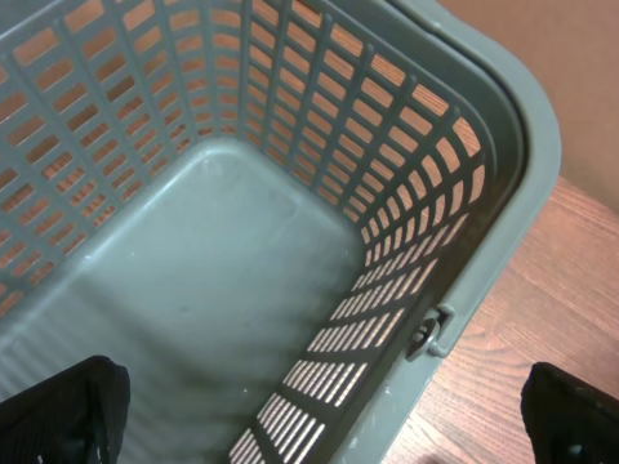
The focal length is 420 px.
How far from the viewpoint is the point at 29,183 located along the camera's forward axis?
1.042 feet

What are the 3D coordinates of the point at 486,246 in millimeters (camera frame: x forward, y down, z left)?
(188, 7, -81)

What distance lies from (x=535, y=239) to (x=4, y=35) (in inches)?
21.92

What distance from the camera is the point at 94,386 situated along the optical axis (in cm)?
8.7

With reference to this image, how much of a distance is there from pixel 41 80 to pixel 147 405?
0.286 metres

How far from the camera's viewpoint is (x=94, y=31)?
0.915 feet

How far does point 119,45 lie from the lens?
303 millimetres

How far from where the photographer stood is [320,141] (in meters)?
0.419

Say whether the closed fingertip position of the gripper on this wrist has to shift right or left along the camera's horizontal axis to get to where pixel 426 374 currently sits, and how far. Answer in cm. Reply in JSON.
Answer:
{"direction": "right", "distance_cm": 4.8}

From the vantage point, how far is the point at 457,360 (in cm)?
46.0

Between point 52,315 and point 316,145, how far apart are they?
0.299m

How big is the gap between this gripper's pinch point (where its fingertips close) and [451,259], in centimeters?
13.1

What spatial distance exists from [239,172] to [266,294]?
143 millimetres

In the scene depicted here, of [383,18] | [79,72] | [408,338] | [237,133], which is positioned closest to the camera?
[408,338]

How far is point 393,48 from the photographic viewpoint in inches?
9.89

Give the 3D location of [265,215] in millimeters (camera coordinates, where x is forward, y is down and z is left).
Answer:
(465, -18, 49)

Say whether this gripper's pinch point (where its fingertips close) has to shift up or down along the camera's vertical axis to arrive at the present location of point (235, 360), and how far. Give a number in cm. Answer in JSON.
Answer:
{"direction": "down", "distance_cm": 9.2}

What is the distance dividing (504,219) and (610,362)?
425 mm

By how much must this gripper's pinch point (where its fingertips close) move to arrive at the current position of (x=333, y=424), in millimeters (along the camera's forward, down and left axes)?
(91, 52, -9)

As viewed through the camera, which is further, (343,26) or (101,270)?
(101,270)

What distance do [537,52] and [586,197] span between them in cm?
21.2

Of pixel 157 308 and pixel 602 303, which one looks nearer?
pixel 157 308

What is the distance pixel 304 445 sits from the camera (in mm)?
219

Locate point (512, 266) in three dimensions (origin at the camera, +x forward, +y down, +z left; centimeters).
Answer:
(51.0, 4.2, -25.1)

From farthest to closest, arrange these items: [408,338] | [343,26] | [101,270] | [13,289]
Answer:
[101,270] → [13,289] → [343,26] → [408,338]

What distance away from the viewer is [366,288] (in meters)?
0.366

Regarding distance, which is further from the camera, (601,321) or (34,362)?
(601,321)
